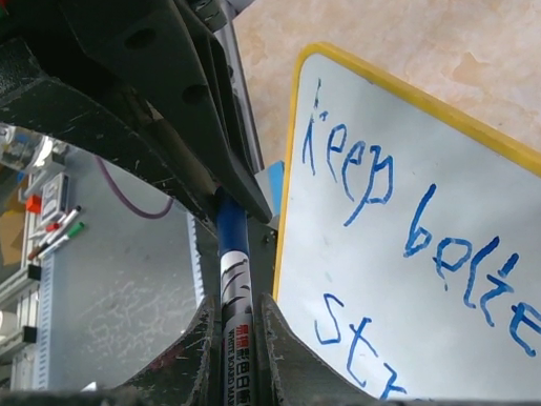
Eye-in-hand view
### The whiteboard seen at (x=483, y=282), relative to the gripper: left side or right side? Use a full sentence.
For alignment with the whiteboard seen at (x=483, y=282), the direction of travel is right.

### Along the approach axis only, how far from the fingertips to the whiteboard seen at (x=483, y=282)? Use a full sentence.
Only counting the approach direction, the whiteboard seen at (x=483, y=282) is forward of the fingertip plane by 36 mm.

